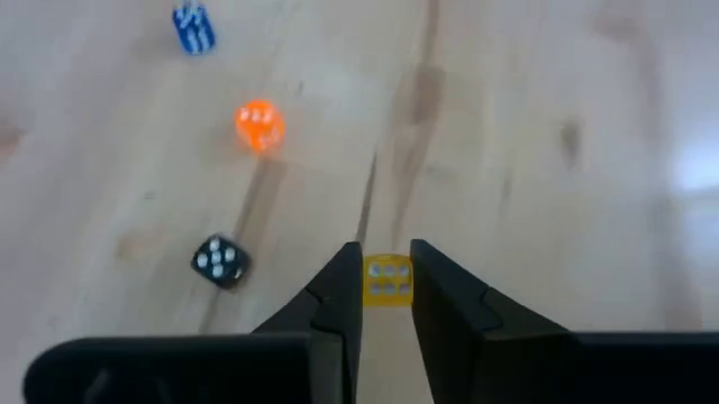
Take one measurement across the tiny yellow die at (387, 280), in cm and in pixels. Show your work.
True size: about 1.5 cm
Edges: (387, 254), (387, 306)
Size in the image = 306 - 254 = 52 px
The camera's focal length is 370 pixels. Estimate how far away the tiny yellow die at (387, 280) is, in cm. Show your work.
Depth = focal length * true size / size in the image = 370 * 1.5 / 52 = 10.7 cm
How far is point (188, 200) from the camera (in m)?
0.135
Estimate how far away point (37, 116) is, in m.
0.141
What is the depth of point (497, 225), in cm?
14.4
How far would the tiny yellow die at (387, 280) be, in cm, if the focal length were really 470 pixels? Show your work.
Depth = focal length * true size / size in the image = 470 * 1.5 / 52 = 13.6 cm
